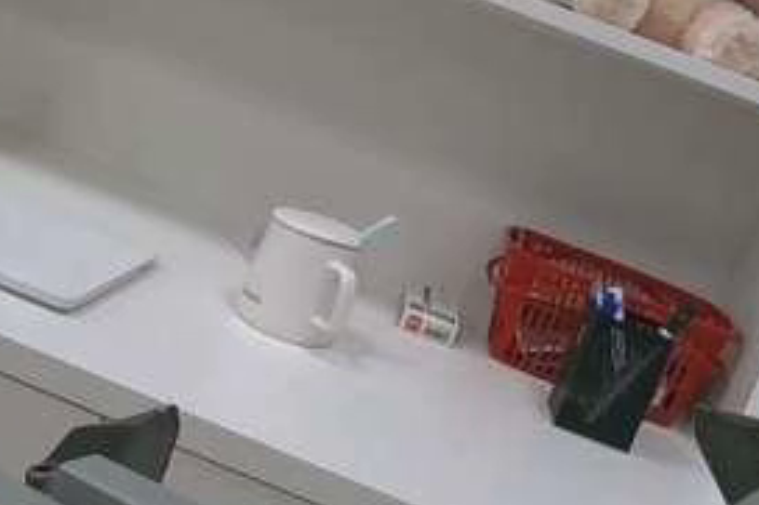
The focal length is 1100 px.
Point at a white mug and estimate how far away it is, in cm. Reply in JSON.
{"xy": [297, 297], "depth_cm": 88.1}
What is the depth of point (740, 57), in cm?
96.9
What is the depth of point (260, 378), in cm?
79.2
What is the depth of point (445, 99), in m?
1.204
